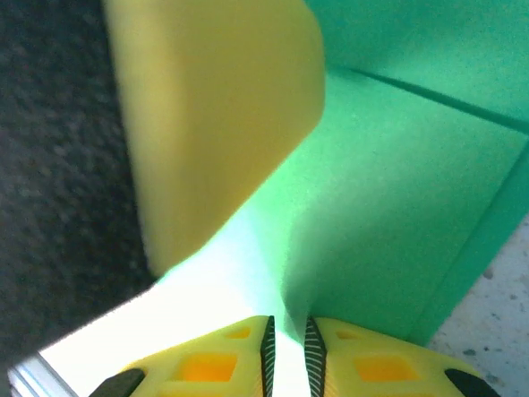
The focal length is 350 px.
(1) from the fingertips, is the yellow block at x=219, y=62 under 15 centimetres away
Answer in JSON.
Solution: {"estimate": true}
